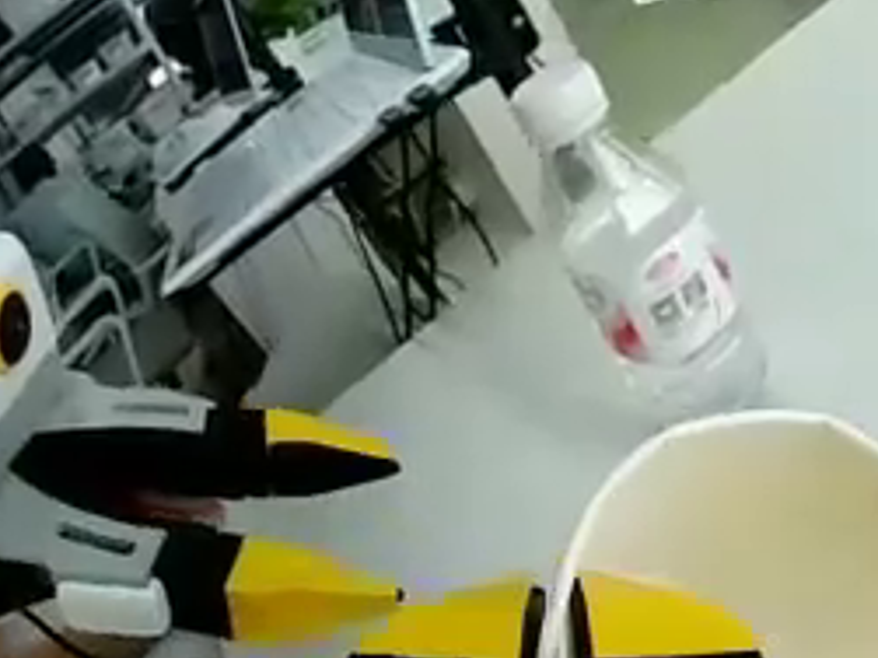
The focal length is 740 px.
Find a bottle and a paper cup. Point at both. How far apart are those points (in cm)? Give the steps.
Bottle: pixel (645, 260), depth ≈ 25.8 cm
Paper cup: pixel (785, 516), depth ≈ 11.2 cm
Gap across the image ≈ 4.0 cm
Depth gap = 25.8 − 11.2 = 14.6 cm
Distance = √(gap across the image² + depth gap²) = √(4.0² + 14.6²) = 15.1 cm
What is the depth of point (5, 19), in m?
3.374
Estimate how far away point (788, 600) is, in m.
0.114
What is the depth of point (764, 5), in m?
2.959
